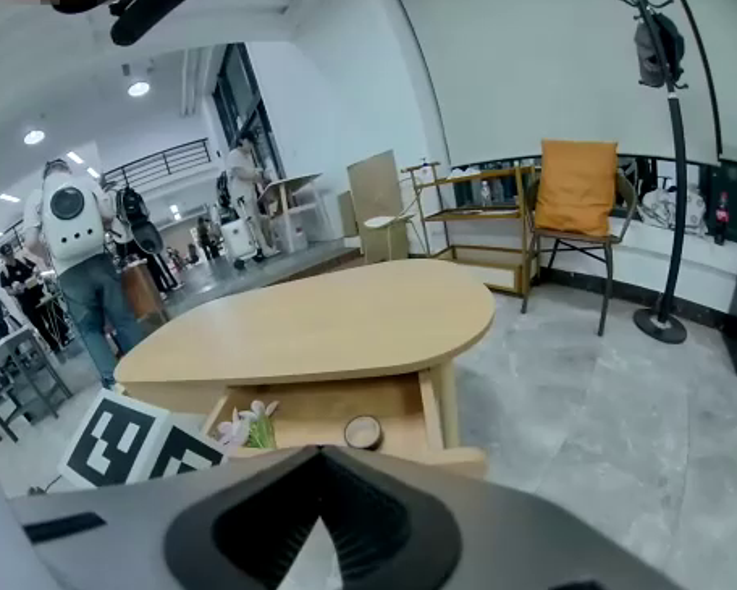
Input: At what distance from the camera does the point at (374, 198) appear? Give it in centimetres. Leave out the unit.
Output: 224.6
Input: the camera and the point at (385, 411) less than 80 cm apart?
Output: yes
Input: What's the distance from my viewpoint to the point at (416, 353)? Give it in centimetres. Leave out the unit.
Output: 32.7
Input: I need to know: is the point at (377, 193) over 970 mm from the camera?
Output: yes
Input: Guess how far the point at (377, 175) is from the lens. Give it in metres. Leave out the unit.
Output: 2.124
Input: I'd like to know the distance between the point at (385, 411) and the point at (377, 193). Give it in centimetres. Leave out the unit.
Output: 214.1
